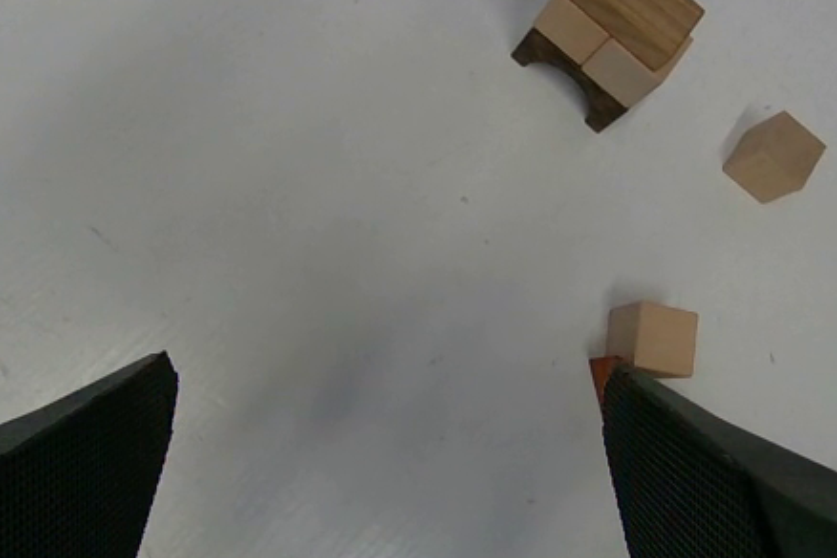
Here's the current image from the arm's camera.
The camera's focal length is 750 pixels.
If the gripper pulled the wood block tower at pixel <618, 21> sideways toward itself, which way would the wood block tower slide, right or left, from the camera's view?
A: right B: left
B
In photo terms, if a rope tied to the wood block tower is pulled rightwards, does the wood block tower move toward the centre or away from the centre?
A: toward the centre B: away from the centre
B
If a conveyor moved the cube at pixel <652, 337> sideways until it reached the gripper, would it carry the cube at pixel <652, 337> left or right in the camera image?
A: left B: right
A
